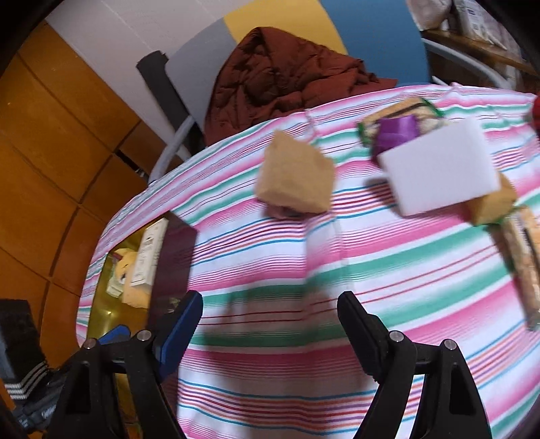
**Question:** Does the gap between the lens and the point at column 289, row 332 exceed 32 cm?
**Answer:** No.

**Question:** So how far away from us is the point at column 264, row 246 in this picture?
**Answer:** Around 21.3 cm.

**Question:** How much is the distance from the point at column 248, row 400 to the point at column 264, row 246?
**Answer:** Around 15.3 cm.

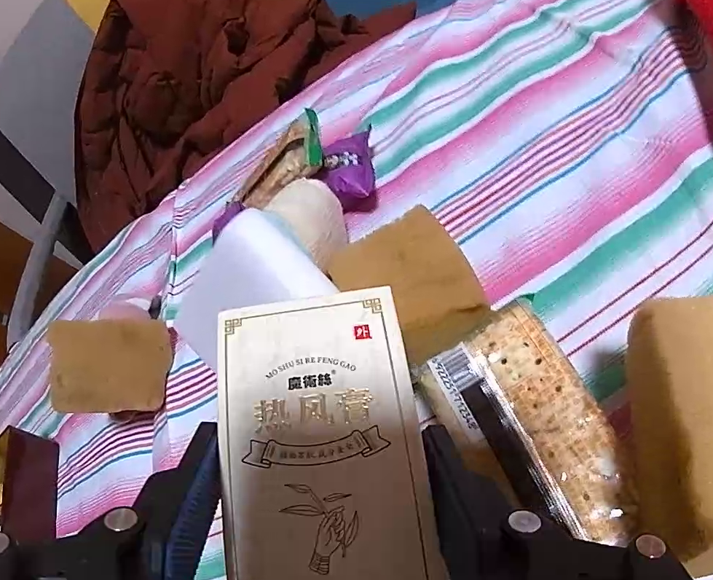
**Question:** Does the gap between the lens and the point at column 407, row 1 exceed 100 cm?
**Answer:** No.

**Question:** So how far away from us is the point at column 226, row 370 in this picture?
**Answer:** Around 12.1 cm.

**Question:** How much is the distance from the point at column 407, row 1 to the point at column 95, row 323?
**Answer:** Around 80.1 cm.

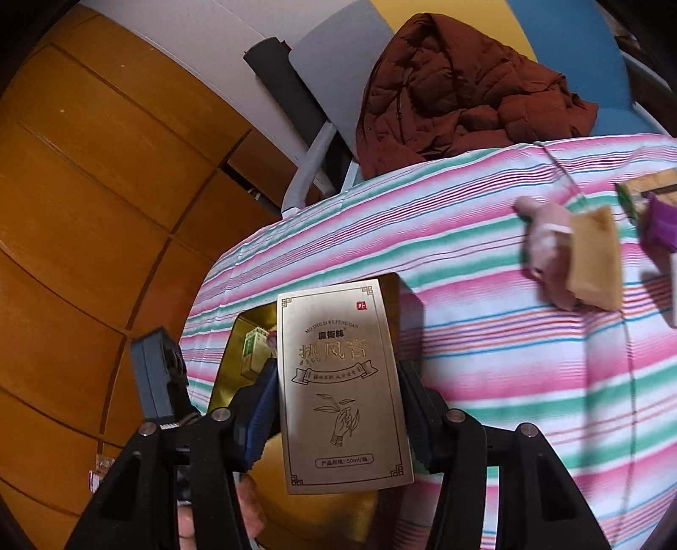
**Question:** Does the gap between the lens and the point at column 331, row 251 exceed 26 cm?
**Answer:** Yes.

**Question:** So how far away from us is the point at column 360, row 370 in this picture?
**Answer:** Around 10.9 cm.

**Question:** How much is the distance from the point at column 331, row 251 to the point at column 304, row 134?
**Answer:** Around 83.6 cm.

